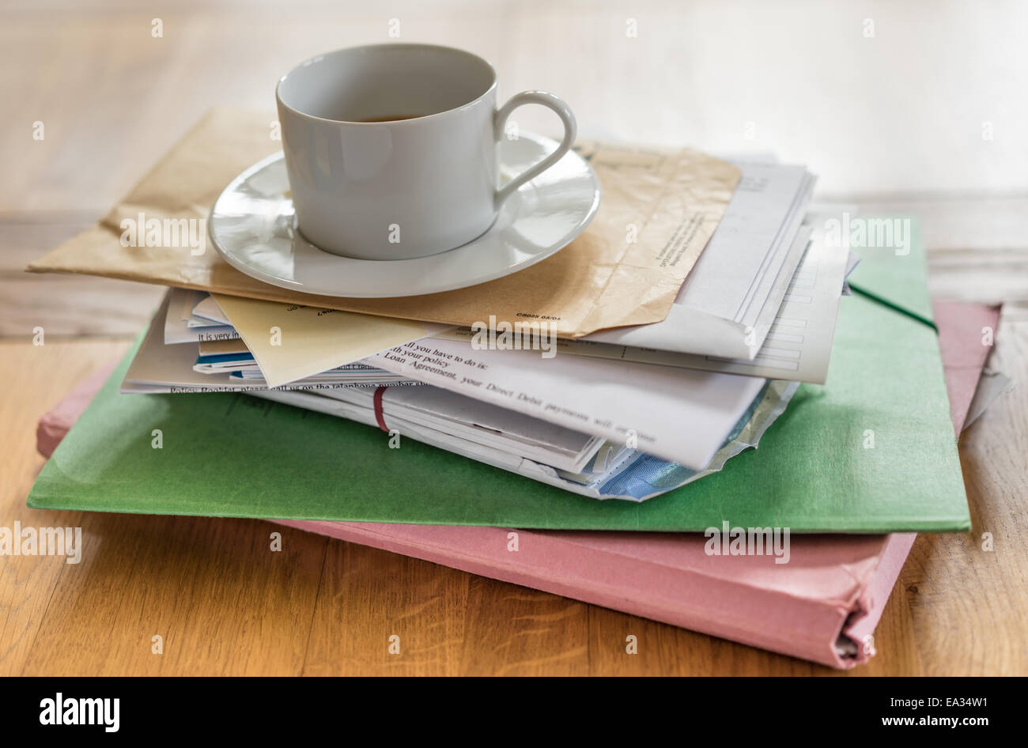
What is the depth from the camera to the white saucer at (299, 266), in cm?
54.1
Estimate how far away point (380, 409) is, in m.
0.532
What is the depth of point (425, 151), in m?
0.518
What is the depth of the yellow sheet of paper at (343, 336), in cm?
50.7
